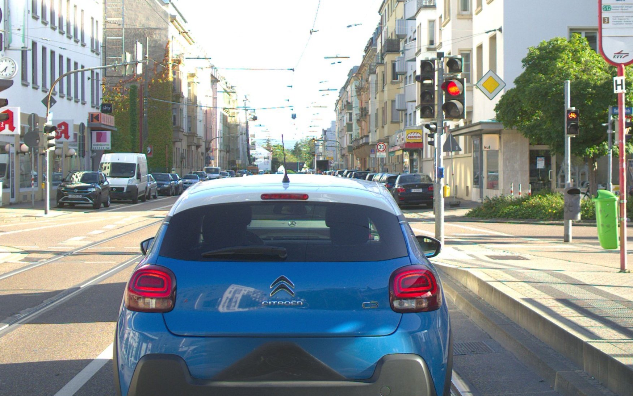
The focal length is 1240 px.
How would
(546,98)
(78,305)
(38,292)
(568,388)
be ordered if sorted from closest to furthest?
(568,388) → (78,305) → (38,292) → (546,98)

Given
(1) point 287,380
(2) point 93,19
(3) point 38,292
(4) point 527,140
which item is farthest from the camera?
(2) point 93,19

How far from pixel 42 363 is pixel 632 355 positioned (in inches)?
182

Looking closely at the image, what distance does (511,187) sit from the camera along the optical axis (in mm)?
49048

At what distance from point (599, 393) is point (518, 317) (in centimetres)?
377

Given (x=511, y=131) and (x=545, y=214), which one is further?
(x=511, y=131)

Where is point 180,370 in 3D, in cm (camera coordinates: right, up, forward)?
(-63, -80, 580)

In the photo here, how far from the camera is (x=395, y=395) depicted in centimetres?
581

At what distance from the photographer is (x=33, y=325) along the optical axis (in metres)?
12.2

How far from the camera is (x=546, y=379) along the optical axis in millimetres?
9050

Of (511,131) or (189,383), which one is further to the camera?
(511,131)

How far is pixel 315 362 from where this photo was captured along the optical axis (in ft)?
19.1

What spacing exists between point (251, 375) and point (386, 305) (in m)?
0.71

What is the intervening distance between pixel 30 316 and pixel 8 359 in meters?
3.11

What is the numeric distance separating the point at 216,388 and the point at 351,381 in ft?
2.06

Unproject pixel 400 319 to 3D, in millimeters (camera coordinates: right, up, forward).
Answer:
(403, -576, 5933)

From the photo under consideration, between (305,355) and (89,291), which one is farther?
(89,291)

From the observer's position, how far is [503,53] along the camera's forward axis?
51.6 metres

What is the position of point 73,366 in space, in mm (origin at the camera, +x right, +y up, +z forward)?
(-1848, -1275, 9461)

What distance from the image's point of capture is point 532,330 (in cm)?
1085

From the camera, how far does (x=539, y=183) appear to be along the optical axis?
48232 mm

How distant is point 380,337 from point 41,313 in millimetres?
8257

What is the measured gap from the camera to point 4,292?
1554 centimetres
